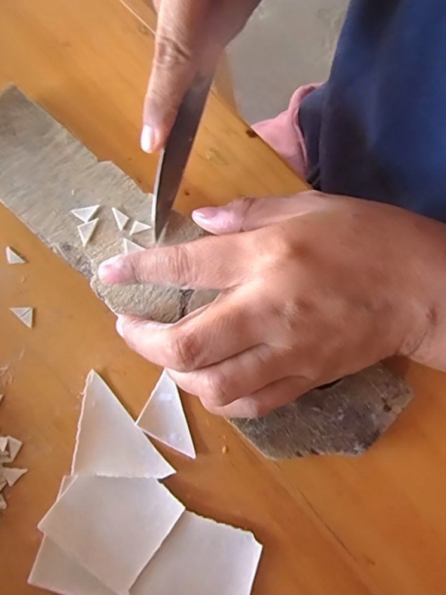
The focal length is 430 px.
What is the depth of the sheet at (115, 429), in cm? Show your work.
Edge pixels: (93, 370), (93, 475)
Physical span ≈ 5.1 cm
Span in pixels = 475 - 370 = 105 px
Distance = focal length * physical span / span in pixels = 430 * 5.1 / 105 = 20.9 cm
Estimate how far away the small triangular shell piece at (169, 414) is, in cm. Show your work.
Edge pixels: (136, 422), (196, 454)
Physical span ≈ 3.3 cm
Span in pixels = sqrt((196 - 136)^2 + (454 - 422)^2) = 68 px
Distance = focal length * physical span / span in pixels = 430 * 3.3 / 68 = 20.9 cm
